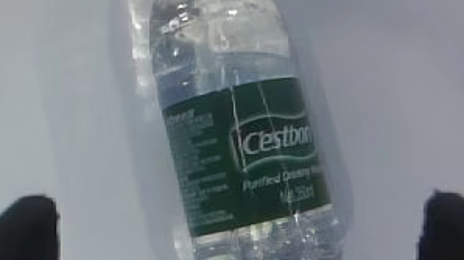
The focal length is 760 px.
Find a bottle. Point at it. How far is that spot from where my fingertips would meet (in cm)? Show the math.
Where the fingertips would meet: pixel (240, 249), depth ≈ 12.0 cm
Bottle: pixel (262, 220), depth ≈ 28.9 cm
Ahead = object depth - fingertip depth = 28.9 - 12.0 = 16.9 cm
Right of the fingertips ≈ 1.1 cm
Down from the fingertips ≈ 3.3 cm
Total distance = √(ahead² + right² + down²) = √(16.9² + 1.1² + 3.3²) = 17.3 cm
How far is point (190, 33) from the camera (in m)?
0.309
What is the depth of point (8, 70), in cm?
34.9
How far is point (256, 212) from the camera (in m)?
0.289
